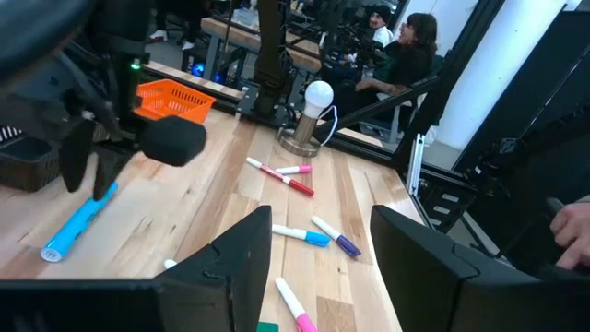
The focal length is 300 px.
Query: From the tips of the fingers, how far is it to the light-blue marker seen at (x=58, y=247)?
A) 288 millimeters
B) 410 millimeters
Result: A
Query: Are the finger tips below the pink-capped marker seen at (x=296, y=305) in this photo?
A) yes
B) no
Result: B
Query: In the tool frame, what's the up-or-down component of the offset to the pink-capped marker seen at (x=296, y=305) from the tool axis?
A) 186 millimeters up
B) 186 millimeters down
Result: B
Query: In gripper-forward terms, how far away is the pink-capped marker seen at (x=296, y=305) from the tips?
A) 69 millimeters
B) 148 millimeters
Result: B
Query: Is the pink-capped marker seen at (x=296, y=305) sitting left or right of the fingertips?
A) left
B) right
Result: A
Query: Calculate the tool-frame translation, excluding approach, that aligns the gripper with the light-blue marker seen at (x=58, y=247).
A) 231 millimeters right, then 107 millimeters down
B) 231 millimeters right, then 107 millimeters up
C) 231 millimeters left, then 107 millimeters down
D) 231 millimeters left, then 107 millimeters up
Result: C
